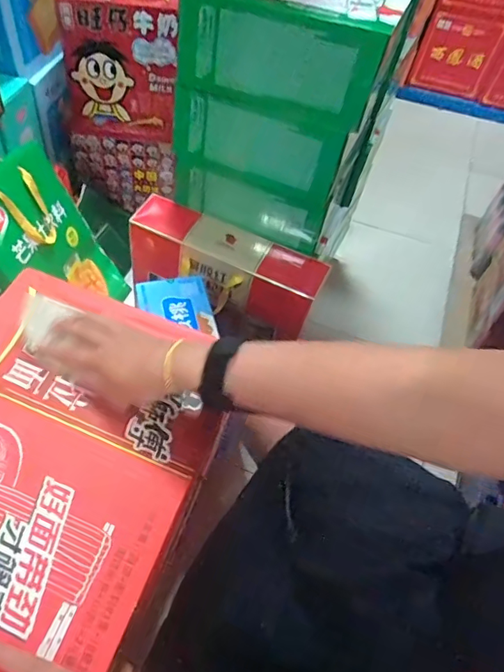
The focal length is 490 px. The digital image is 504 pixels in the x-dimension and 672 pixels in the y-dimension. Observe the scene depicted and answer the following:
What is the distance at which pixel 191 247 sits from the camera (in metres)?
1.018

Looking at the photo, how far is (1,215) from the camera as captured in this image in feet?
2.860

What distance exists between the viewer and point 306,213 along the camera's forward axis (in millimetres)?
1054

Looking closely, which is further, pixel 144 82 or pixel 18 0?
pixel 144 82

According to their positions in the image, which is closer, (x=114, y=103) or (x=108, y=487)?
(x=108, y=487)

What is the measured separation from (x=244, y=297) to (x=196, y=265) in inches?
5.02

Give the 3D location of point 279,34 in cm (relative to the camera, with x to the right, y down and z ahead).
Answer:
(3.4, -45.9, 76.5)

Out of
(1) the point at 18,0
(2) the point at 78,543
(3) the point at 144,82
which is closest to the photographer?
(2) the point at 78,543

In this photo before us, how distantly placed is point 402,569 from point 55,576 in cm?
33.6

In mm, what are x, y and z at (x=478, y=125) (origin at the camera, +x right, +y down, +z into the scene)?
(908, -870, 2195)

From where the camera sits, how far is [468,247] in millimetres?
1814

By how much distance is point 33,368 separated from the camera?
0.506 meters

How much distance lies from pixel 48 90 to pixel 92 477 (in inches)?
38.60

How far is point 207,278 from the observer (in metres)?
1.072

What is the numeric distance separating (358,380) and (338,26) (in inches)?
23.44

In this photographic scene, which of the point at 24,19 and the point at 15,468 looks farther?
the point at 24,19

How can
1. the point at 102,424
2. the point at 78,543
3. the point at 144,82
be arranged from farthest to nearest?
the point at 144,82 > the point at 102,424 > the point at 78,543

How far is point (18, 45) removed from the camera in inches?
38.20

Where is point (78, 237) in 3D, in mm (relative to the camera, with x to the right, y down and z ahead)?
(-410, -228, 1090)

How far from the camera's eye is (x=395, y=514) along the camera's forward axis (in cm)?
55.1

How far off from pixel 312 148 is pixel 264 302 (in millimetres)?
322

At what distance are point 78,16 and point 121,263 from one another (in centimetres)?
56.4

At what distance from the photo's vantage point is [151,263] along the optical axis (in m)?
1.137
